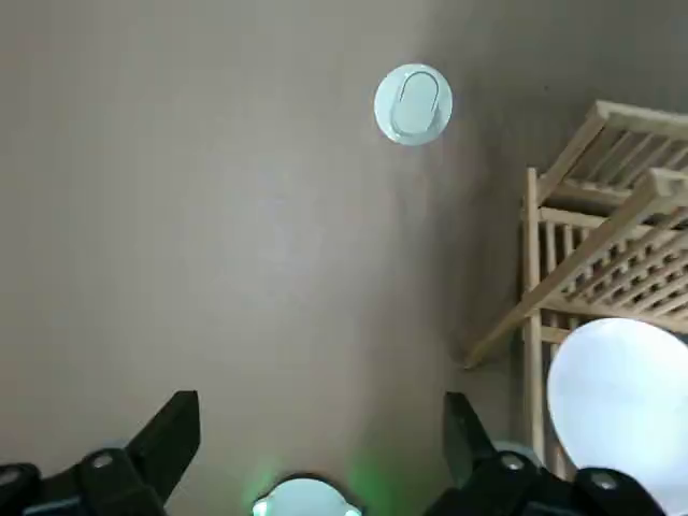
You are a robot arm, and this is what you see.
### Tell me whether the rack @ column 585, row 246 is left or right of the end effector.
Right

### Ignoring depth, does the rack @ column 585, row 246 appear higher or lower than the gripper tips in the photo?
Higher

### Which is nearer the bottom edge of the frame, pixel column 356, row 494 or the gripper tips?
Pixel column 356, row 494

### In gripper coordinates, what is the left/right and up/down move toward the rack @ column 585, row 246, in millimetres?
Right: 213 mm, then up: 39 mm

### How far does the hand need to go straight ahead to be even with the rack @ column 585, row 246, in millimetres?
215 mm

